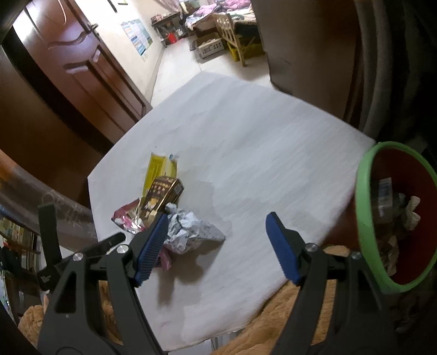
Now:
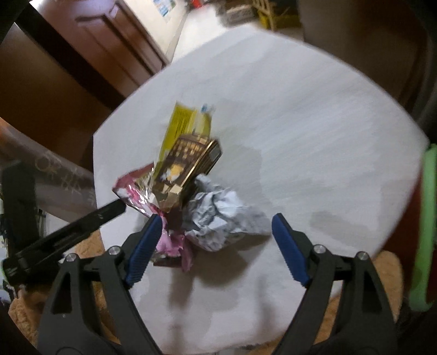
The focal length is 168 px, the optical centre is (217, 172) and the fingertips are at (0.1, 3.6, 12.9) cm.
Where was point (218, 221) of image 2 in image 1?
[181, 231]
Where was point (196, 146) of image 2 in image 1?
[166, 185]
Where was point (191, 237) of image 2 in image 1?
[166, 245]
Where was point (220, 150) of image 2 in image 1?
[182, 186]
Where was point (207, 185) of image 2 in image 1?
[173, 209]
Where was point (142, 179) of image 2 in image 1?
[131, 211]
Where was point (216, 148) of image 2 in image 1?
[179, 185]
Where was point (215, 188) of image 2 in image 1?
[180, 211]
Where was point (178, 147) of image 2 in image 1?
[154, 186]
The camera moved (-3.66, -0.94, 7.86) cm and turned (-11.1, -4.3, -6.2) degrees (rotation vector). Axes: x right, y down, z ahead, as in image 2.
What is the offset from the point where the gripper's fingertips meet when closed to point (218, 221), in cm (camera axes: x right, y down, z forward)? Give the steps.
Match in image 1: (181, 231)
Lens distortion: too large to triangulate
Depth by eye ≈ 13.2 cm
Right of the camera ≈ 0.1 cm
Down from the camera ≈ 4.0 cm
Offset = (right, down, depth) − fingertips = (0.1, 4.0, 13.2) − (0.1, 3.6, 12.9) = (0.0, 0.4, 0.3) cm
Would closing now pinch that exact spot? yes
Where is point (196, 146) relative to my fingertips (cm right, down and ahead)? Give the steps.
Match in image 1: (166, 185)
Lens distortion: too large to triangulate
Depth by eye ≈ 15.7 cm
Right of the camera = (x − centre x) × depth ÷ focal length = (196 − 217) × 15.7 ÷ 168 = -2.0 cm
Down from the camera = (y − centre y) × depth ÷ focal length = (146 − 172) × 15.7 ÷ 168 = -2.4 cm
Offset = (right, down, depth) − fingertips = (-2.0, -2.4, 15.7) − (0.1, 3.6, 12.9) = (-2.1, -6.0, 2.8) cm
Would closing now pinch that exact spot? no
